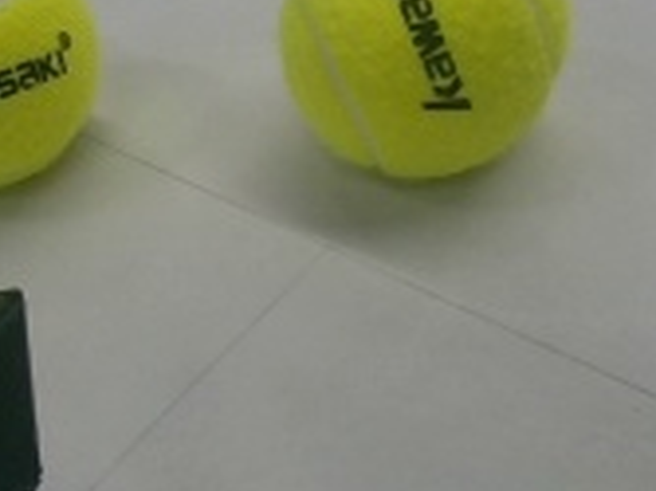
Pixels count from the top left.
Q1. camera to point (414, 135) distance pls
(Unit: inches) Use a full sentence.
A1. Looking through the camera, point (414, 135) is about 7.4 inches away.

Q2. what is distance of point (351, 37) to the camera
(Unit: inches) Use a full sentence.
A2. Point (351, 37) has a depth from the camera of 7.1 inches.

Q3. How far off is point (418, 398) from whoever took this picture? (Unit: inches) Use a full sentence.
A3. The camera sees point (418, 398) at a depth of 6.8 inches.

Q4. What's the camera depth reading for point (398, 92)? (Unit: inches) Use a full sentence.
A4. In this image, the depth of point (398, 92) is roughly 7.1 inches.

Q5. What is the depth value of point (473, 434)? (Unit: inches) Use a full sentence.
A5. Point (473, 434) has a depth from the camera of 6.5 inches.

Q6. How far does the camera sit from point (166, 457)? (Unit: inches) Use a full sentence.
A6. The image puts point (166, 457) at a depth of 6.6 inches.

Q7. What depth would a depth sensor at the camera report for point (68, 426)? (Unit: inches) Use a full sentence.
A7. The image puts point (68, 426) at a depth of 6.8 inches.

